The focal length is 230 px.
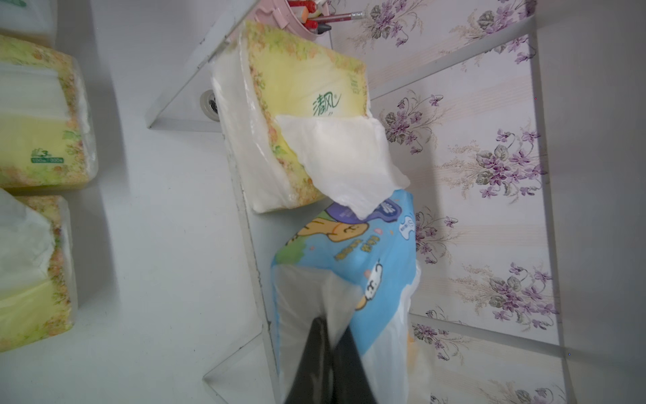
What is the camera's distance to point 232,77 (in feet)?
0.419

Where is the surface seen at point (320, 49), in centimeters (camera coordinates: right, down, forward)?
(-0.3, -9.8, 15.8)

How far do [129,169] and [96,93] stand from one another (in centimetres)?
7.0

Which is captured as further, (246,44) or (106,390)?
(106,390)

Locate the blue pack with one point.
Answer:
[349, 252]

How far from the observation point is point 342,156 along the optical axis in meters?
0.171

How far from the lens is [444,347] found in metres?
0.553

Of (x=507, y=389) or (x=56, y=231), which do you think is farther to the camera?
(x=507, y=389)

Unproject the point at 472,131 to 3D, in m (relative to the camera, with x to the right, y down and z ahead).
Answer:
(0.286, -0.125, 0.441)

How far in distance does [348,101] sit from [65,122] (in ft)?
0.707

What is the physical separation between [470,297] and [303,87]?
55.5cm

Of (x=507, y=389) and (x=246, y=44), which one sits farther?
(x=507, y=389)

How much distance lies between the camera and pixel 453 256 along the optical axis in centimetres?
50.6

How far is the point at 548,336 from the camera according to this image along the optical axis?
0.428 m

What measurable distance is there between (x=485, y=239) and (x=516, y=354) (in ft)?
0.759

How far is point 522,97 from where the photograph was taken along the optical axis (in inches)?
15.24

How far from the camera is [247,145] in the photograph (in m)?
0.133

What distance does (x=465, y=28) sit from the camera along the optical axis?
41.4 cm
